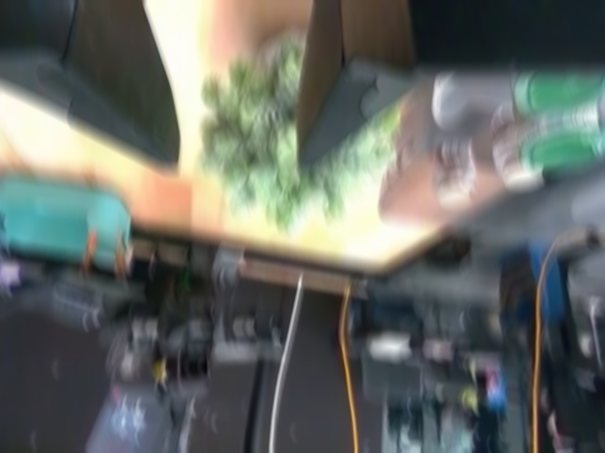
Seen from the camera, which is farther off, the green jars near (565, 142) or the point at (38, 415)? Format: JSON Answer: {"estimate": "point at (38, 415)"}
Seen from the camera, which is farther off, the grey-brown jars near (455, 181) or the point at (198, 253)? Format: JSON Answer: {"estimate": "point at (198, 253)"}
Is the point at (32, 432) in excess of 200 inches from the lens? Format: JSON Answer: {"estimate": false}
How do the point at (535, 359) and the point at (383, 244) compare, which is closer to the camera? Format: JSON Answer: {"estimate": "point at (383, 244)"}
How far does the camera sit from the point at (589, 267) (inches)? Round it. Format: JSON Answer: {"estimate_in": 113}
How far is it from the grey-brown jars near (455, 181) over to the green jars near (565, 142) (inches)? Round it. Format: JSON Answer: {"estimate_in": 6}
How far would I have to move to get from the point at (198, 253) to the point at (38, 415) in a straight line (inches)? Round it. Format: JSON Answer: {"estimate_in": 100}
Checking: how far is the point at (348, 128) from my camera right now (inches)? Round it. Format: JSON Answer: {"estimate_in": 3}
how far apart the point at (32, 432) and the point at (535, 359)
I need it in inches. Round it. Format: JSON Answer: {"estimate_in": 117}
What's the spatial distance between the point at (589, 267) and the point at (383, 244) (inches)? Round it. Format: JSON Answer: {"estimate_in": 112}
